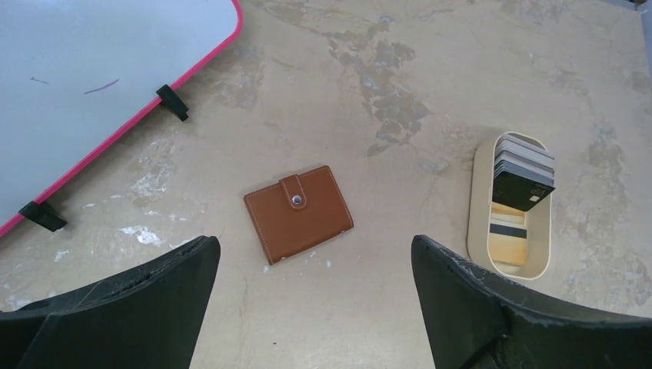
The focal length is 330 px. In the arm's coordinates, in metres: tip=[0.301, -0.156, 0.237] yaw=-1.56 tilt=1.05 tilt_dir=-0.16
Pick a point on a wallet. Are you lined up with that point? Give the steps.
Wallet: at (300, 214)
Spot straight below the gripper: (264, 248)
Error right in the image ≈ 0.036 m
Error up in the image ≈ 0.037 m
Image right, in the arm's axes = (cos(yaw), sin(yaw)) = (cos(-1.56), sin(-1.56)) = (0.011, -1.000)
Image up, in the arm's axes = (-sin(yaw), cos(yaw)) = (1.000, 0.011)
Move = error right · image right + error up · image up = 0.036 · (0.011, -1.000) + 0.037 · (1.000, 0.011) = (0.037, -0.036) m
Goal = tip + move = (0.301, -0.156) + (0.037, -0.036) = (0.338, -0.192) m
Distance to move = √(0.037² + (-0.036)²) = 0.052 m
Lined up (within 0.02 m)? 0.052 ≥ 0.02, so no
